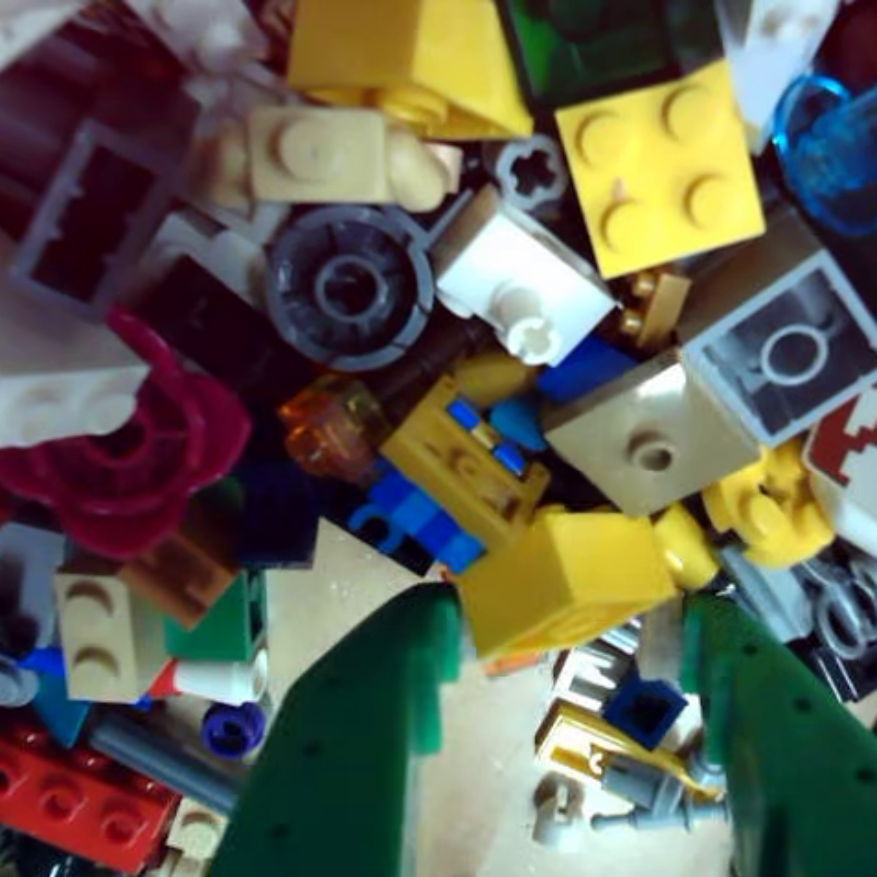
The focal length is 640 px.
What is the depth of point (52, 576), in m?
0.084
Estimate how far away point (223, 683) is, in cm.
9.1
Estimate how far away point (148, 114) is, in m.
0.063
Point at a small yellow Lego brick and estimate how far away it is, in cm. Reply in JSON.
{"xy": [431, 63], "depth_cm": 6.0}
